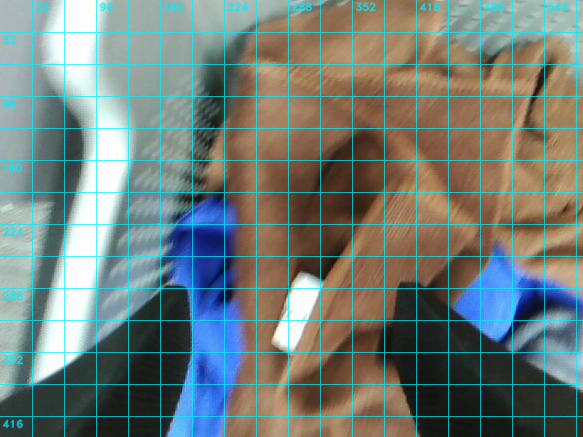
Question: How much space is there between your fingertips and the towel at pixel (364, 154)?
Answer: ~10.3 centimeters

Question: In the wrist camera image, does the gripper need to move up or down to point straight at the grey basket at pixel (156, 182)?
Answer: up

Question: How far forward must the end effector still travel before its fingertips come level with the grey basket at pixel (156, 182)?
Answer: ~6.4 centimeters

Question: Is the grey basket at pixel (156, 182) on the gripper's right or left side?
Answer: left

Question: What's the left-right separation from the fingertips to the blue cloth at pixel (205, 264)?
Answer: left: 3.9 centimeters

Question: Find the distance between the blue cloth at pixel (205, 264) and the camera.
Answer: ~21.5 centimeters

